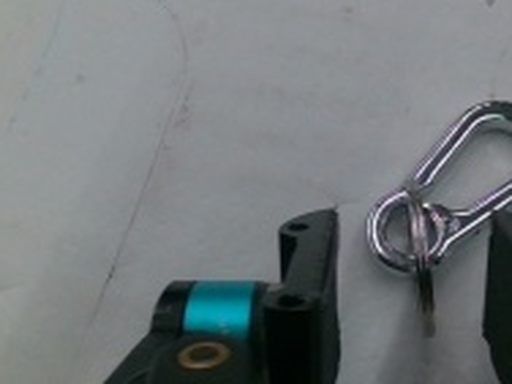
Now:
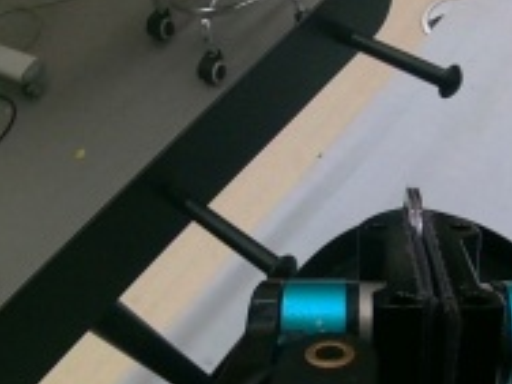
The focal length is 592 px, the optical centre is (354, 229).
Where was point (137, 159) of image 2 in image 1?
out of view
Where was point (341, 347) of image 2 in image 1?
on the gripper
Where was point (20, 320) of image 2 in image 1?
moved
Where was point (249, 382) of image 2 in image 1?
on the gripper
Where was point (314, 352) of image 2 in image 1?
on the gripper
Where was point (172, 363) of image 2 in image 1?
out of view
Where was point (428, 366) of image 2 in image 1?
on the gripper
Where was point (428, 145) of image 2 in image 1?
out of view
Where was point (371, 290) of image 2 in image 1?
on the gripper
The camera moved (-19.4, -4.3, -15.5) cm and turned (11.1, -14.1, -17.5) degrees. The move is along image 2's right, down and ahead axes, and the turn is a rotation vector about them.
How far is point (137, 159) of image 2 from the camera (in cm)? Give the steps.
Match in image 1: out of view, so can't triangulate
Depth ≈ 126.1 cm
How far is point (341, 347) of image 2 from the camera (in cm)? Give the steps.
Match in image 1: it moves with the camera, so can't triangulate
Depth ≈ 7.3 cm
